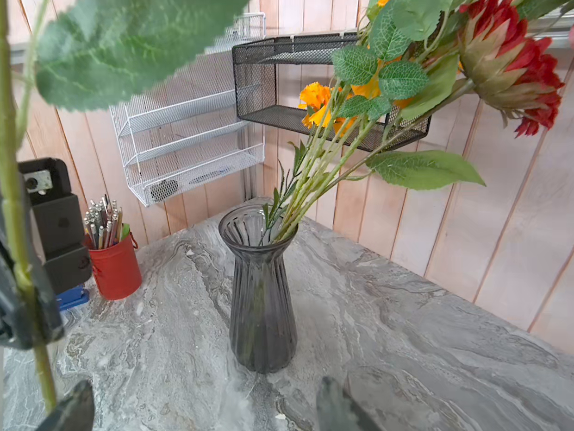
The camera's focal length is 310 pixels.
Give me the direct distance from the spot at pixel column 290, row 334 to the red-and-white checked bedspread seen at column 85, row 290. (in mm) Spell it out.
not in this picture

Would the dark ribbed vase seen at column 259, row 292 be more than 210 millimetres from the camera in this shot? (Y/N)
Y

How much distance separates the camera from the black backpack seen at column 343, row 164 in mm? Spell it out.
not found

